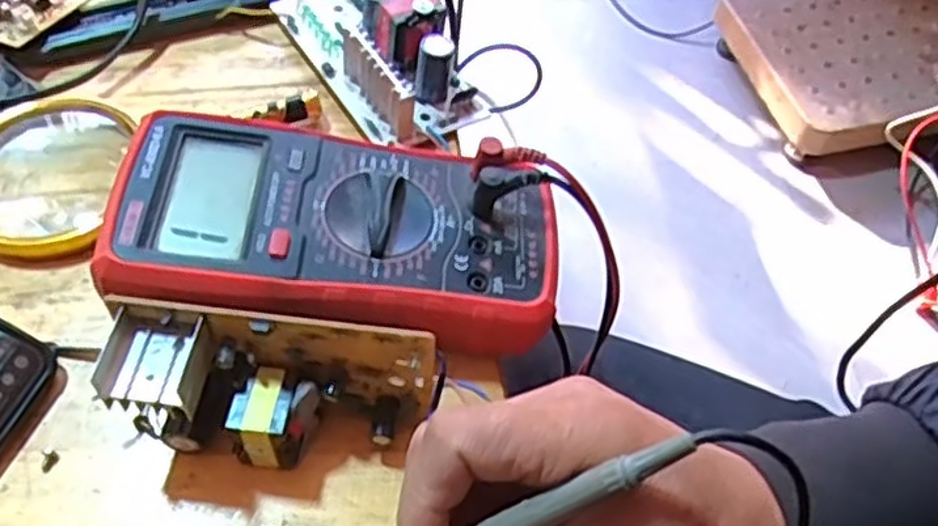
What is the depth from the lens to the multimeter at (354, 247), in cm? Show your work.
Edges: (109, 194), (559, 267)
Actual size parallel to the image plane ≈ 18.9 cm
Size in the image = √((559 - 109)² + (267 - 194)²) = 456 px
Focal length ≈ 820 px
Distance = focal length · actual size / size in the image = 820 · 18.9 / 456 = 34.0 cm
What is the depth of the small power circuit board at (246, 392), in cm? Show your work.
Edges: (93, 370), (430, 409)
Actual size parallel to the image plane ≈ 12.5 cm
Size in the image = √((430 - 93)² + (409 - 370)²) = 339 px
Distance = focal length · actual size / size in the image = 820 · 12.5 / 339 = 30.2 cm
